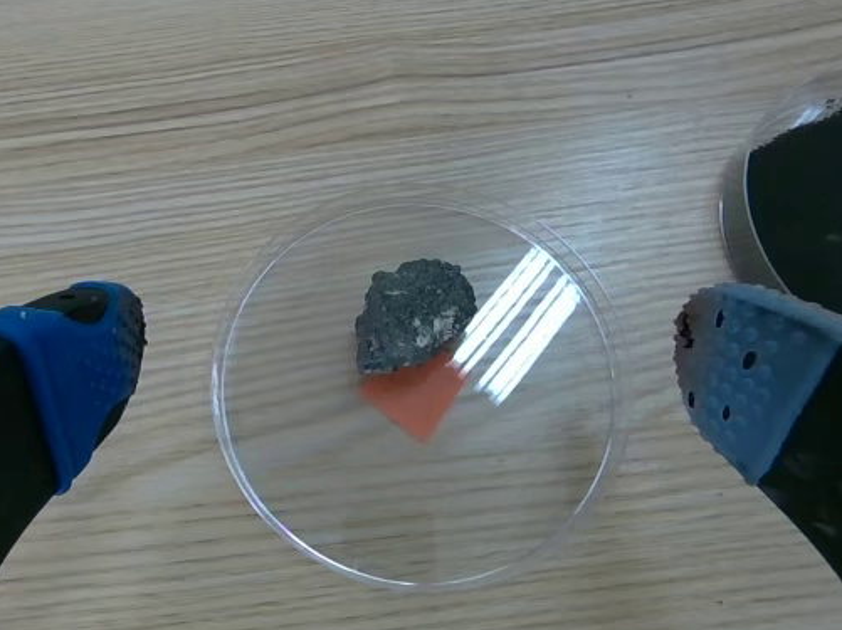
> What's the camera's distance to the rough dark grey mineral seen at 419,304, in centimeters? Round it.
16
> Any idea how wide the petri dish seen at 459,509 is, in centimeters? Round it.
10
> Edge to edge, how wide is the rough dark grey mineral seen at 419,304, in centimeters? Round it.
3
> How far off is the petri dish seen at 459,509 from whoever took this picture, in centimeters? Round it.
15
